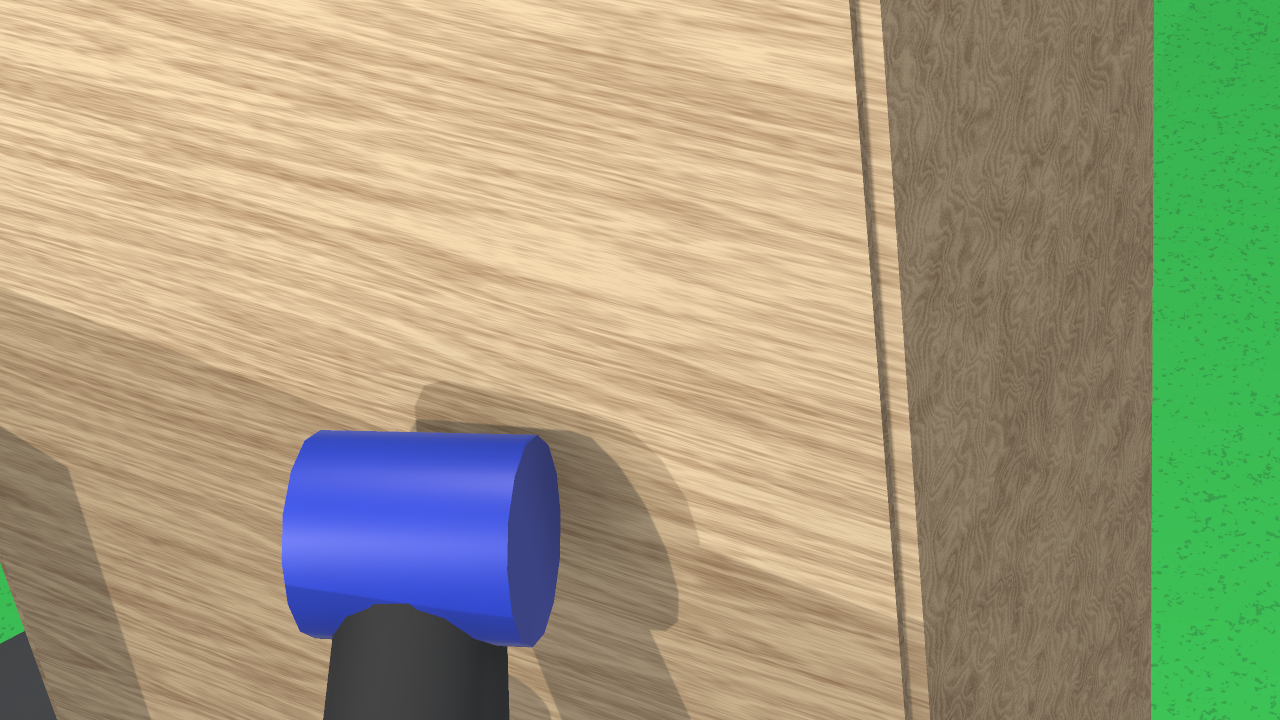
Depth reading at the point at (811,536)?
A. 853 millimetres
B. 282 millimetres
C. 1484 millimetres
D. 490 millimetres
A

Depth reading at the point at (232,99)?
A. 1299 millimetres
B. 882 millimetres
B

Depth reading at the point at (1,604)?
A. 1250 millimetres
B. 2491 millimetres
B

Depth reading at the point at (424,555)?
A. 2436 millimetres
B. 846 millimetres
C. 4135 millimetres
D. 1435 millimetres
B

